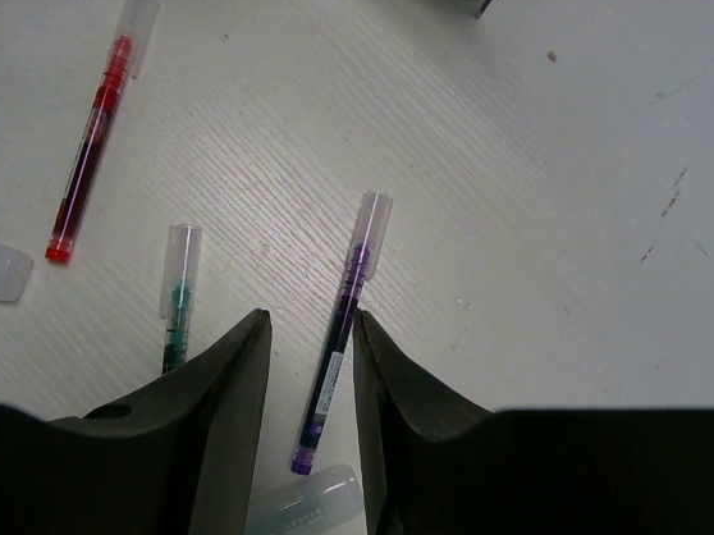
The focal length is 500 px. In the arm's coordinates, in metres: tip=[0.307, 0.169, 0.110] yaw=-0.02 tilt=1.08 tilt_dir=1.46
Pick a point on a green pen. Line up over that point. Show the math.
Green pen: pixel (184, 237)
Spot straight below the gripper: (283, 336)
Gap right in the image ≈ -0.049 m
Gap up in the image ≈ 0.046 m
Image right, in the arm's axes = (cos(yaw), sin(yaw)) = (cos(-0.02), sin(-0.02)) = (1.000, -0.020)
Image up, in the arm's axes = (-sin(yaw), cos(yaw)) = (0.020, 1.000)
Move = gap right × image right + gap up × image up = -0.049 × (1.000, -0.020) + 0.046 × (0.020, 1.000) = (-0.048, 0.047) m
New position = tip + move = (0.307, 0.169) + (-0.048, 0.047) = (0.259, 0.216) m
Length of the move = √((-0.048)² + 0.047²) = 0.067 m
Lined up before the move (within 0.02 m)? 0.067 ≥ 0.02, so no
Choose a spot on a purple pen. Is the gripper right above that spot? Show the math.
Purple pen: pixel (375, 209)
Spot straight below the gripper: (283, 336)
Gap right in the image ≈ 0.045 m
Gap up in the image ≈ 0.066 m
Image right, in the arm's axes = (cos(yaw), sin(yaw)) = (cos(-0.02), sin(-0.02)) = (1.000, -0.020)
Image up, in the arm's axes = (-sin(yaw), cos(yaw)) = (0.020, 1.000)
Move = gap right × image right + gap up × image up = 0.045 × (1.000, -0.020) + 0.066 × (0.020, 1.000) = (0.046, 0.065) m
New position = tip + move = (0.307, 0.169) + (0.046, 0.065) = (0.353, 0.234) m
Length of the move = √(0.046² + 0.065²) = 0.080 m
Lined up (within 0.02 m)? 0.080 ≥ 0.02, so no
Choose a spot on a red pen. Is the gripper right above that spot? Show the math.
Red pen: pixel (140, 13)
Spot straight below the gripper: (283, 336)
Gap right in the image ≈ -0.078 m
Gap up in the image ≈ 0.159 m
Image right, in the arm's axes = (cos(yaw), sin(yaw)) = (cos(-0.02), sin(-0.02)) = (1.000, -0.020)
Image up, in the arm's axes = (-sin(yaw), cos(yaw)) = (0.020, 1.000)
Move = gap right × image right + gap up × image up = -0.078 × (1.000, -0.020) + 0.159 × (0.020, 1.000) = (-0.075, 0.161) m
New position = tip + move = (0.307, 0.169) + (-0.075, 0.161) = (0.232, 0.330) m
Length of the move = √((-0.075)² + 0.161²) = 0.178 m
Lined up (within 0.02 m)? 0.178 ≥ 0.02, so no
